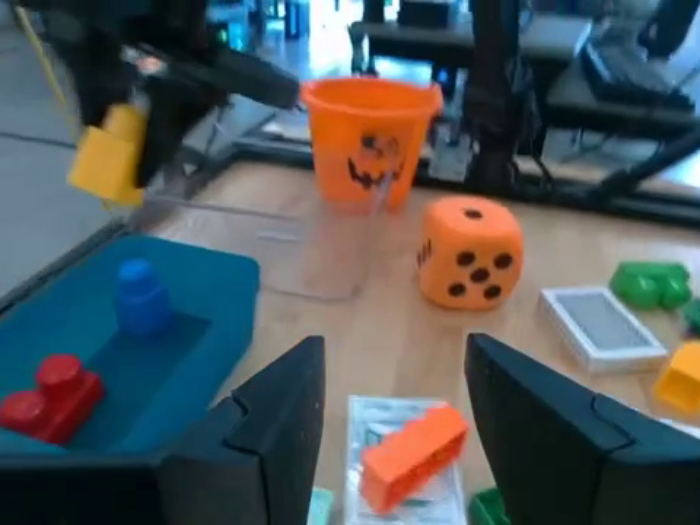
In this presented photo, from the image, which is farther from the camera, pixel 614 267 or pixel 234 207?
pixel 234 207

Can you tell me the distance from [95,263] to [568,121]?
2.695 feet

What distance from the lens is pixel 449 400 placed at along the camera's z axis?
13.53 inches

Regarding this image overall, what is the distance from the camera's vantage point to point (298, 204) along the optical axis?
0.592 m

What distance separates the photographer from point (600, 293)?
0.435 metres

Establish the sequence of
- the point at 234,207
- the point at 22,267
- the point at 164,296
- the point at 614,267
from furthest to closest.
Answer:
the point at 22,267, the point at 234,207, the point at 614,267, the point at 164,296

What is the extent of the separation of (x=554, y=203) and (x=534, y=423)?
61.4 centimetres

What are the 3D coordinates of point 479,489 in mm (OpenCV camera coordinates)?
(79, 139, 286)

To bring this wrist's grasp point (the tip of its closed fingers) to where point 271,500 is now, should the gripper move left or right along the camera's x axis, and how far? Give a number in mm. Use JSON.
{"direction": "left", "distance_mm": 20}

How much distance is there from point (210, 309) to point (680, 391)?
369 mm

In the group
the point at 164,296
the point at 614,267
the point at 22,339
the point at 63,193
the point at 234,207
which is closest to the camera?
the point at 22,339

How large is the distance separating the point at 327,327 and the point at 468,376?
305mm

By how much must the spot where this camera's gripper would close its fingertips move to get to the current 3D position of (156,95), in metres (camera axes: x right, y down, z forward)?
(-0.119, -0.115, 0.158)

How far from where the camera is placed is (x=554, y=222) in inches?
23.32

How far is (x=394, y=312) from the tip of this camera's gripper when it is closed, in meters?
0.319

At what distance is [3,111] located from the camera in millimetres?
3570

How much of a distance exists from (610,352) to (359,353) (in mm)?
198

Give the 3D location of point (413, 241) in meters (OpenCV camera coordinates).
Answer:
(0.071, -0.024, 0.534)

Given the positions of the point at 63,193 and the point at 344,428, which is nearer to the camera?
the point at 344,428

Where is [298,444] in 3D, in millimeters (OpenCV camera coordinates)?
(-8, 29, 76)

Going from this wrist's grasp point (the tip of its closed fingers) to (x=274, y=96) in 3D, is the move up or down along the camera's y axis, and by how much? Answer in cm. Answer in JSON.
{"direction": "up", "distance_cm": 10.9}

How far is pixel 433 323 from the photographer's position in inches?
16.41

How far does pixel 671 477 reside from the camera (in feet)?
0.152

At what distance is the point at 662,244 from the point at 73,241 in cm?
223.0

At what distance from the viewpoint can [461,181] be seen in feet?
2.104

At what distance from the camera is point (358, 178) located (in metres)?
0.540

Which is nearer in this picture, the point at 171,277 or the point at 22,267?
the point at 171,277
